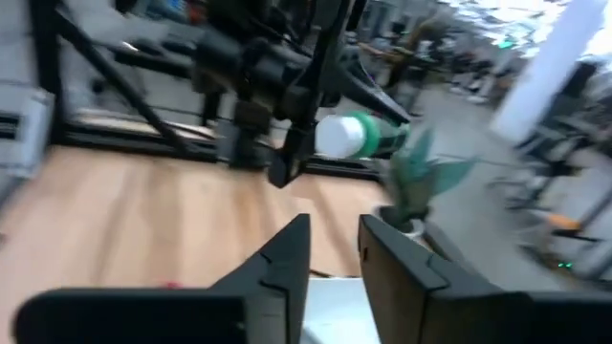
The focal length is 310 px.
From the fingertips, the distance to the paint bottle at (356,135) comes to 14.5 centimeters.
